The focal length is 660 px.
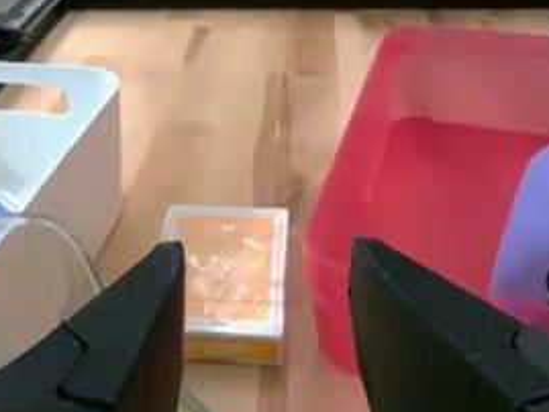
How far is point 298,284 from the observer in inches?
13.51

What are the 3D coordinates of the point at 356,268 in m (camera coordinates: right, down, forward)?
(0.012, 0.009, 0.104)

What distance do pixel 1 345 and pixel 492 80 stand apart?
0.348m

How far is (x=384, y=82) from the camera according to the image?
44.0 cm

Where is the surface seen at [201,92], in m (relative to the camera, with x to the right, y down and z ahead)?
(-0.059, -0.089, 0.513)

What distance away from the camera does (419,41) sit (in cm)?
45.0

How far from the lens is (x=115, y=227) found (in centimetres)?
37.7

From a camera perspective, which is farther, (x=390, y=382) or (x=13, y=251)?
(x=13, y=251)

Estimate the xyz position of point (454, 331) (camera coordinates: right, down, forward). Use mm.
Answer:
(20, 14, 77)

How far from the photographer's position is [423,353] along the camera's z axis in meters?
0.080

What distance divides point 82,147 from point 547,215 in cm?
20.2

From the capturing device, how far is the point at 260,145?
451 mm

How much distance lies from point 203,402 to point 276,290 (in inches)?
2.37

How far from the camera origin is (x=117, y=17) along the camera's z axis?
0.644 meters

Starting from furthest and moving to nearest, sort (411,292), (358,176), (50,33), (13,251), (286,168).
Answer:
(50,33) → (286,168) → (358,176) → (13,251) → (411,292)

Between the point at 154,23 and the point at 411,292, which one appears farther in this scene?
the point at 154,23

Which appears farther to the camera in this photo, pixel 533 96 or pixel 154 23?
pixel 154 23

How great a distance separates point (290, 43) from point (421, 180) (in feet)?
0.731

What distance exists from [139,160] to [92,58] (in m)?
0.177

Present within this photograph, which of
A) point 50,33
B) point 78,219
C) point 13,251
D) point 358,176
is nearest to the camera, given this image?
point 13,251

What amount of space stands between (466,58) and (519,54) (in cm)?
3.2

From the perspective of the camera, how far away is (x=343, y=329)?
285 mm

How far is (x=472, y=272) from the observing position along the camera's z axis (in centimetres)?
35.2
